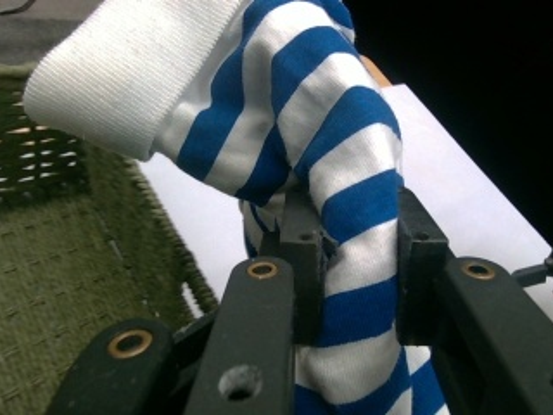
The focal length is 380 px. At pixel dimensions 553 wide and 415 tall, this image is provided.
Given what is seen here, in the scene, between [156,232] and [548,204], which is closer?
[156,232]

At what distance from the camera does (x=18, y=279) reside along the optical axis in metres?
0.273

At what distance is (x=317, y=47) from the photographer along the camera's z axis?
8.8cm

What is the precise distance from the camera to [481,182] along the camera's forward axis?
1.871 feet

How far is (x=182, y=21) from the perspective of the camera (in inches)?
3.81

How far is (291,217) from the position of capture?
0.089 m

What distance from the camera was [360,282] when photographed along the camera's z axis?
0.080 m

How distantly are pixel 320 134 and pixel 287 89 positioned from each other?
13 millimetres

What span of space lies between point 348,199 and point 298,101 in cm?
2.6

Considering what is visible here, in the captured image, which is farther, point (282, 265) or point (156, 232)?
point (156, 232)

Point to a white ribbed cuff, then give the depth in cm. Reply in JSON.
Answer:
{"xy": [114, 73], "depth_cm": 9.7}

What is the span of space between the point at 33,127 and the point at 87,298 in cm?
12.5

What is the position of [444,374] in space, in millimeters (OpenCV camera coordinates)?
(34, 34, 72)

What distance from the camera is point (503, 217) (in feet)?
1.774

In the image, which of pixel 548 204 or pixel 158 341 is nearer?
pixel 158 341

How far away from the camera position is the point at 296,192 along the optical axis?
101mm

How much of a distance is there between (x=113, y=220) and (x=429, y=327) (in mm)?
266

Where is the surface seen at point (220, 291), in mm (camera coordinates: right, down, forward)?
(-47, 72, 325)
